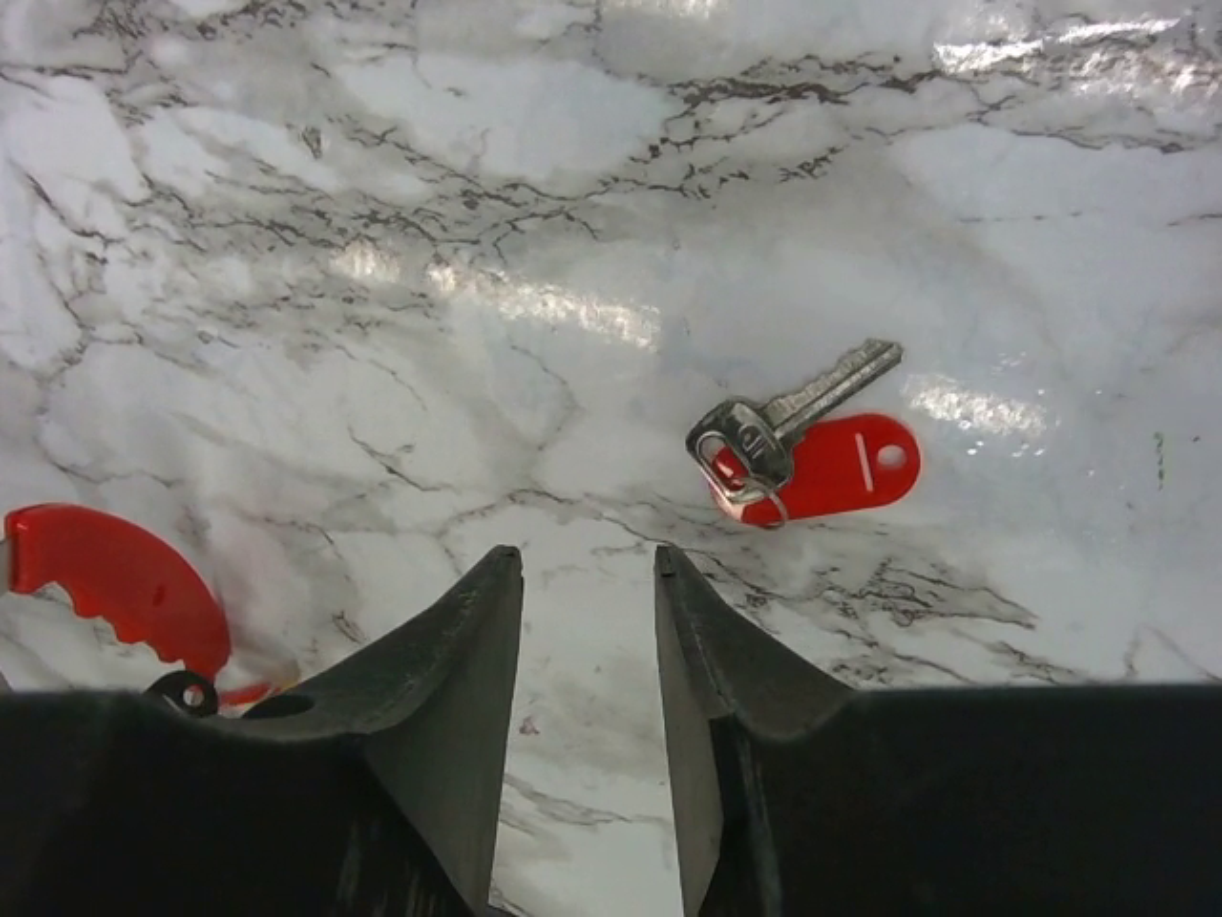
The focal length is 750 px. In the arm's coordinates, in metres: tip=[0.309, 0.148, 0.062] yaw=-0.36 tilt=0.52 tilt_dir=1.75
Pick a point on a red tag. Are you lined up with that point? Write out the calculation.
Red tag: at (854, 463)
Where the gripper would land: (644, 463)
Error right in the image ≈ 0.050 m
Error up in the image ≈ 0.006 m
Image right, in the arm's axes = (cos(yaw), sin(yaw)) = (cos(-0.36), sin(-0.36)) = (0.936, -0.352)
Image up, in the arm's axes = (-sin(yaw), cos(yaw)) = (0.352, 0.936)
Move = error right × image right + error up × image up = 0.050 × (0.936, -0.352) + 0.006 × (0.352, 0.936) = (0.049, -0.012) m
Target = tip + move = (0.309, 0.148) + (0.049, -0.012) = (0.358, 0.136) m
Length of the move = √(0.049² + (-0.012)²) = 0.050 m
Lined up (within 0.02 m)? 0.050 ≥ 0.02, so no
